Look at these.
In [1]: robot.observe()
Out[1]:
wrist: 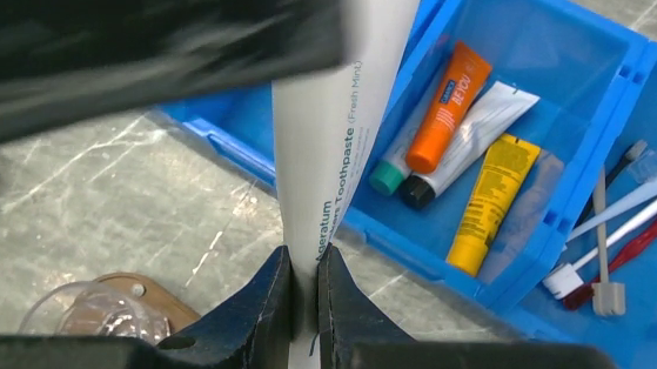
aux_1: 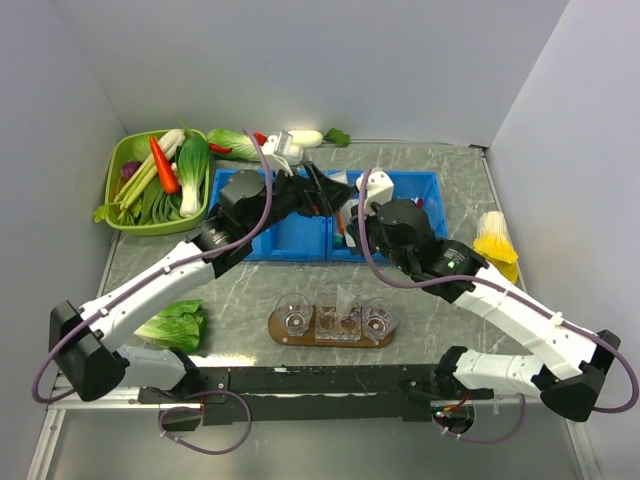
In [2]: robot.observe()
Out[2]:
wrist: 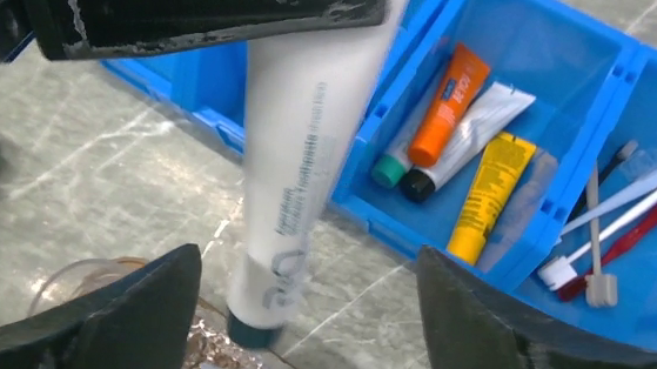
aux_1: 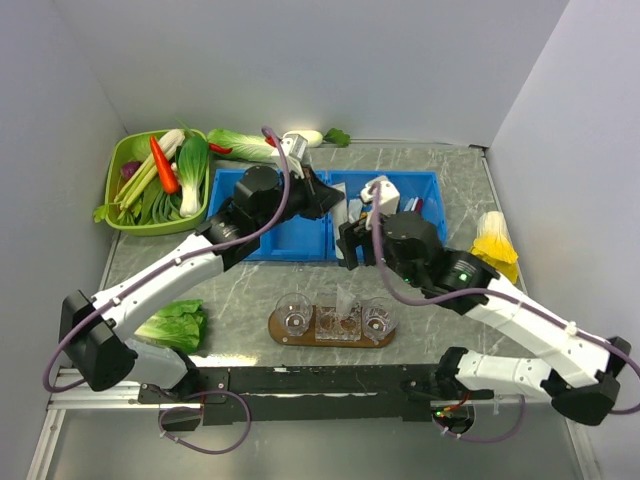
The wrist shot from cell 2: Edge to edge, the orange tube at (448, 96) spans 3 centimetres.
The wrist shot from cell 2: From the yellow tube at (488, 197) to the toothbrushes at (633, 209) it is 14 centimetres.
